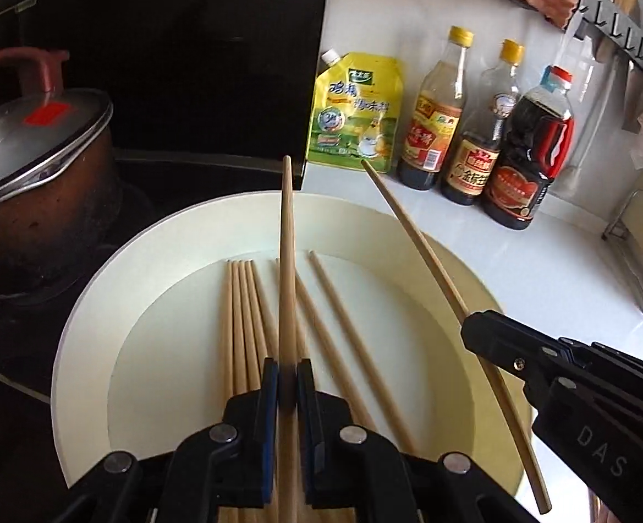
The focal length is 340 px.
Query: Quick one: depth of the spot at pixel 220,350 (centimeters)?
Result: It's roughly 22.1 centimeters from the lens.
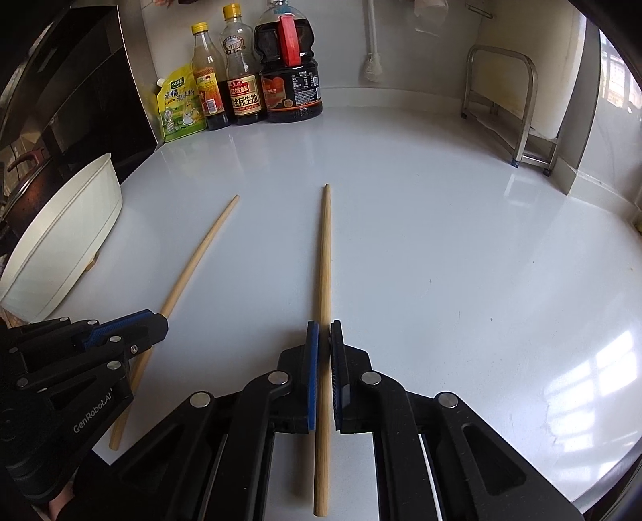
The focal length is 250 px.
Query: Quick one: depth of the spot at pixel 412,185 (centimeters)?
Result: It's roughly 21.4 centimeters from the lens.
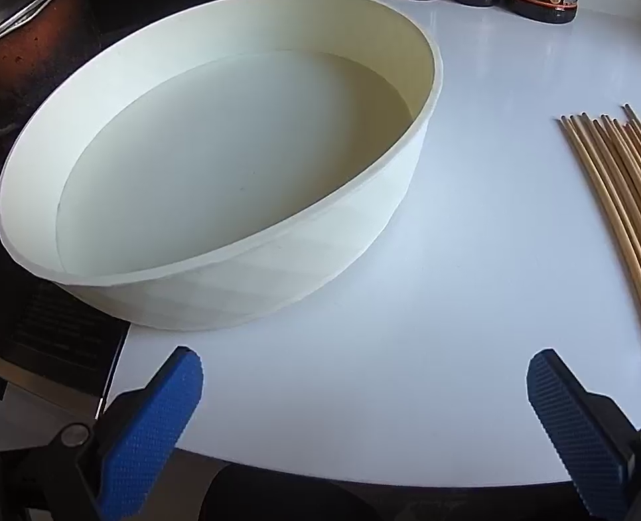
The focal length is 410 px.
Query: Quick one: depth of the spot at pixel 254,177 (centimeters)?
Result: It's roughly 24.0 centimeters from the lens.
